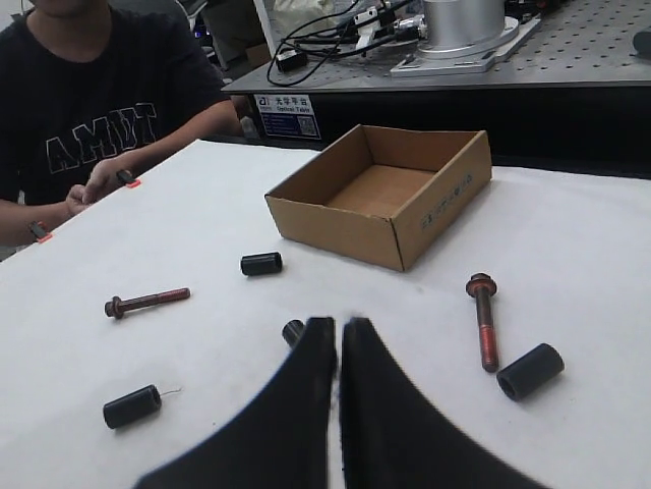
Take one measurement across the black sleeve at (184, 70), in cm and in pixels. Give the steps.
Real span ≈ 8.3 cm
Edges: (165, 79), (207, 60)
Span in the image = √((207 - 165)² + (79 - 60)²) = 46 px
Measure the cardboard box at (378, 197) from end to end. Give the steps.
Real span ≈ 17.9 cm
Edges: (269, 192), (468, 202)
Span in the image = √((468 - 269)² + (202 - 192)²) = 199 px
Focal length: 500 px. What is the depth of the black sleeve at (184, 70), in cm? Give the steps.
Distance = focal length × real span / span in the image = 500 × 8.3 / 46 = 90.2 cm
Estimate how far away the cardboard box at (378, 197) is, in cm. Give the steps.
Distance = focal length × real span / span in the image = 500 × 17.9 / 199 = 45.0 cm
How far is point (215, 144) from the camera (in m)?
0.754
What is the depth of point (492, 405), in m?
0.277
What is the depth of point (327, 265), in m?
0.422
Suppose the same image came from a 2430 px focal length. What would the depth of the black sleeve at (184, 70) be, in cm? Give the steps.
Distance = focal length × real span / span in the image = 2430 × 8.3 / 46 = 438.5 cm
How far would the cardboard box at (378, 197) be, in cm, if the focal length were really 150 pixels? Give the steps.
Distance = focal length × real span / span in the image = 150 × 17.9 / 199 = 13.5 cm
